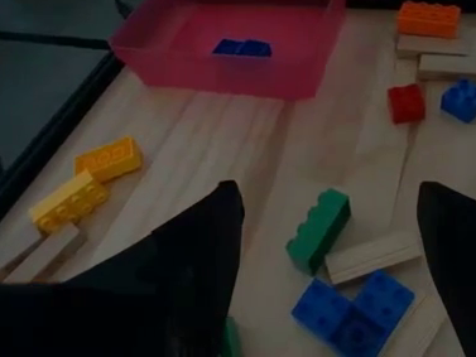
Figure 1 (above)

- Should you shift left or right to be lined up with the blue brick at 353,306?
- Right
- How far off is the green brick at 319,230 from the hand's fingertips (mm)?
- 216 mm
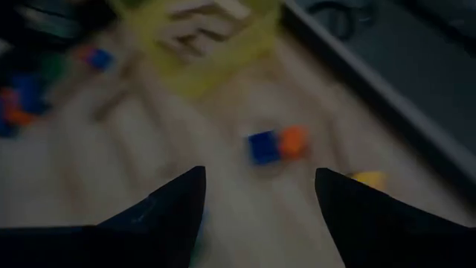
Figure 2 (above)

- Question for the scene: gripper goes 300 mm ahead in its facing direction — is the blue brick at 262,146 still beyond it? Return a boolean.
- False
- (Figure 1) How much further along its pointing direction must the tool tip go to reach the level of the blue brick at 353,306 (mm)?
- 133 mm
